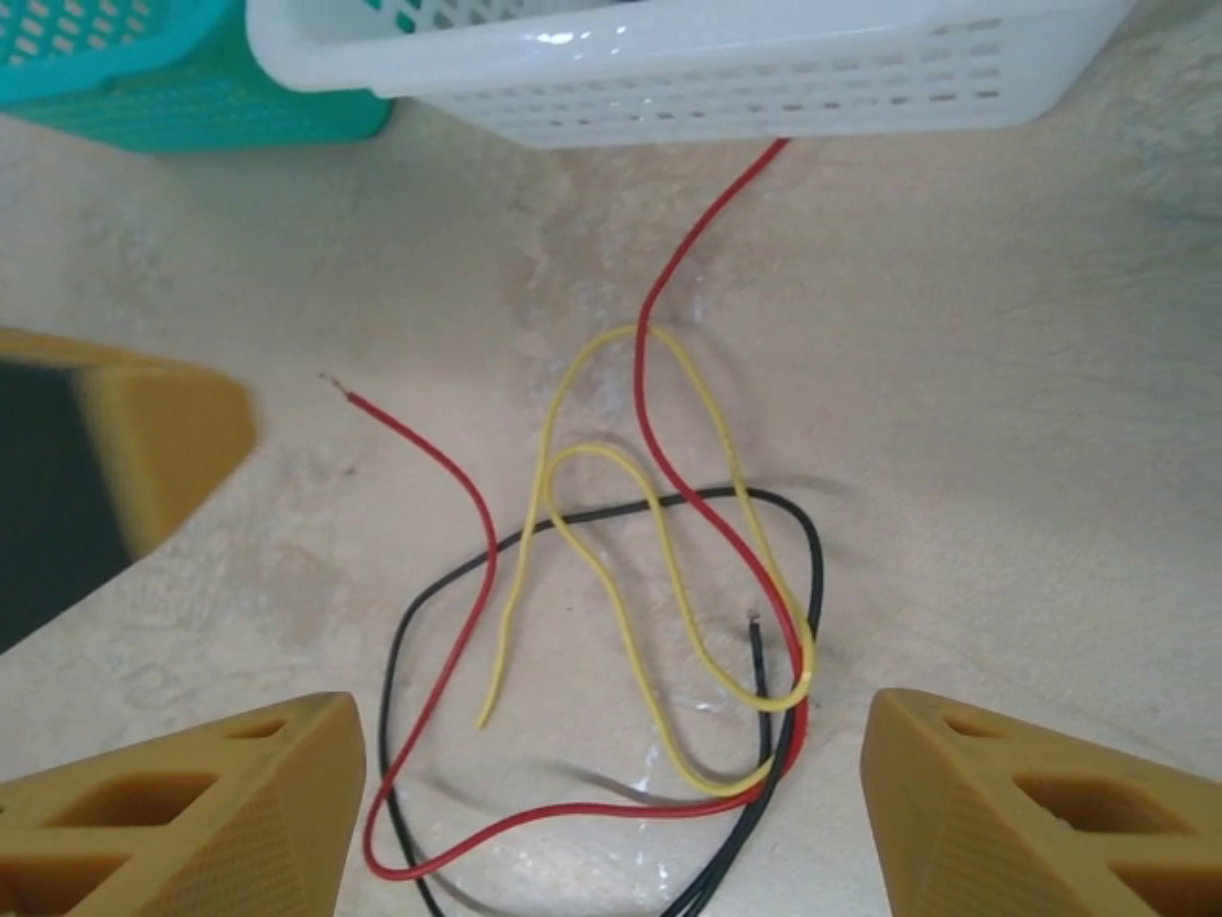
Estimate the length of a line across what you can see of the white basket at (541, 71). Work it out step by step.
Real size ~ 22.5 cm
Edge pixels: (270, 73), (1079, 73)
Apparent size = 1079 - 270 = 809 px
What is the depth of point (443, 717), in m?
0.275
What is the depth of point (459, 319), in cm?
30.9
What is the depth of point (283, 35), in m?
0.225
